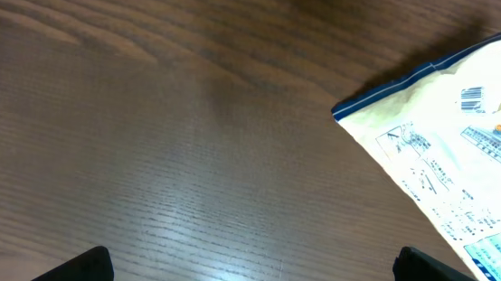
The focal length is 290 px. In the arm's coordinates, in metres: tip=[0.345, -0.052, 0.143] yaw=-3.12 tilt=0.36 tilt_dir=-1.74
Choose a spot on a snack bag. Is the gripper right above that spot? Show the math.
Snack bag: at (444, 124)
Spot straight below the gripper: (236, 181)
Gap right in the image ≈ 0.171 m
Gap up in the image ≈ 0.049 m
Image right, in the arm's axes = (cos(yaw), sin(yaw)) = (cos(-3.12), sin(-3.12)) = (-1.000, -0.022)
Image up, in the arm's axes = (-sin(yaw), cos(yaw)) = (0.022, -1.000)
Move = gap right × image right + gap up × image up = 0.171 × (-1.000, -0.022) + 0.049 × (0.022, -1.000) = (-0.170, -0.053) m
New position = tip + move = (0.345, -0.052) + (-0.170, -0.053) = (0.175, -0.105) m
Distance to move = √((-0.170)² + (-0.053)²) = 0.178 m
Lined up (within 0.02 m)? 0.178 ≥ 0.02, so no
